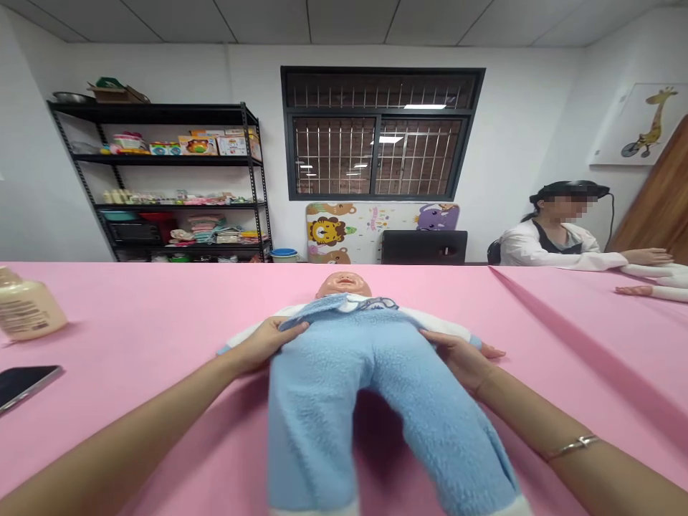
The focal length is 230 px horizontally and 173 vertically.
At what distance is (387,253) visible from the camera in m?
2.503

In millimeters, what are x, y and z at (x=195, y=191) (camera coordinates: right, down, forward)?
(-1425, -850, 2091)

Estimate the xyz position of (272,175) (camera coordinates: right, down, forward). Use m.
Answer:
(-0.680, -1.039, 2.118)

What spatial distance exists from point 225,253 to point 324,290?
2.206 metres

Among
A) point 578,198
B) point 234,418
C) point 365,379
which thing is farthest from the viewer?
point 578,198

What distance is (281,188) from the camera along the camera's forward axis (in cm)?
216.7

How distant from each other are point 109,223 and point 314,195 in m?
2.196

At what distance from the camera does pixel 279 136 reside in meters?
2.025

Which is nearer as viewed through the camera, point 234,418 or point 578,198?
point 234,418

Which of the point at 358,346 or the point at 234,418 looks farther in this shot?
the point at 234,418

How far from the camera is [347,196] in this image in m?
2.290

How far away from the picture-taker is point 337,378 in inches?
8.19

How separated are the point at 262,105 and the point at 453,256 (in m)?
2.642

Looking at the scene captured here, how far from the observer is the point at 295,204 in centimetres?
220.2

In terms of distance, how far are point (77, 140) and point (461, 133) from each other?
3363 millimetres

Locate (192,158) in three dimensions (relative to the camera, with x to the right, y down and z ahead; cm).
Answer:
(-133.0, -115.3, 190.9)

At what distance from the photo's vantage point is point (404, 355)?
0.785 feet

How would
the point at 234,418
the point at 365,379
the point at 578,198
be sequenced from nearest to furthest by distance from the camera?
the point at 365,379
the point at 234,418
the point at 578,198

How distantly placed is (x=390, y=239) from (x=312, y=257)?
0.862 m

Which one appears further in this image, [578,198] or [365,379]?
[578,198]

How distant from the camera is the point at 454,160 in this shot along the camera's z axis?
2353mm

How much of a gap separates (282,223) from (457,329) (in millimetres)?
2204

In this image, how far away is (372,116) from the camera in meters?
2.029
